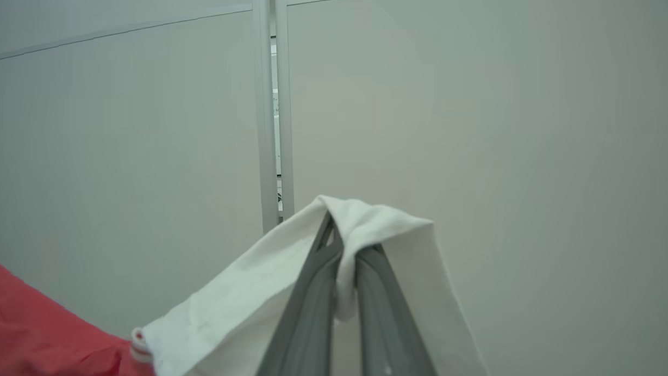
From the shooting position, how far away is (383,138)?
61.2cm

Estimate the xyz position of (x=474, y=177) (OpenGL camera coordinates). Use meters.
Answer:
(0.309, 0.024, -0.584)

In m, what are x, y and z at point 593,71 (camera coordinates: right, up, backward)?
(0.556, 0.250, -0.544)

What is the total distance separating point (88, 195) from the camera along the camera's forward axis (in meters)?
0.737

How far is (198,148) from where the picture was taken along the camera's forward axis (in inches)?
26.82

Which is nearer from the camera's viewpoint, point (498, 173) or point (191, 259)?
point (498, 173)

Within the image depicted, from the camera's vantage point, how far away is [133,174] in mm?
711

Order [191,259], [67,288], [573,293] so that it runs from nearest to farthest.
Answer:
1. [573,293]
2. [191,259]
3. [67,288]

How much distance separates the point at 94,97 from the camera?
2.384ft

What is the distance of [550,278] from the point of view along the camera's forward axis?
561 mm

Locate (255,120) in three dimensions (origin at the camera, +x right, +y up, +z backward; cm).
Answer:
(-19.2, 16.5, -65.8)

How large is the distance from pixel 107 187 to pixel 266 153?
47.1 cm

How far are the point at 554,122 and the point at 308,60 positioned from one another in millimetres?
563

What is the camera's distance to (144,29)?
69.8 centimetres

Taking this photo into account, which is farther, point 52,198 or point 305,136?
point 52,198

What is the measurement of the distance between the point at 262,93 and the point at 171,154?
0.290 m

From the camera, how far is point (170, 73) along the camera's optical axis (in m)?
0.688

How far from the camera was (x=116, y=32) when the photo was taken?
0.711m

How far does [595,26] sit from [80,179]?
4.407 ft

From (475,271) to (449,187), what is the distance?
19.5 centimetres

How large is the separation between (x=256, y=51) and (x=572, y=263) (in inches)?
34.12

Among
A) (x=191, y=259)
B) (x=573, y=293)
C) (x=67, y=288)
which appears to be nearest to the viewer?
(x=573, y=293)

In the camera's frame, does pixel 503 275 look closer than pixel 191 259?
Yes
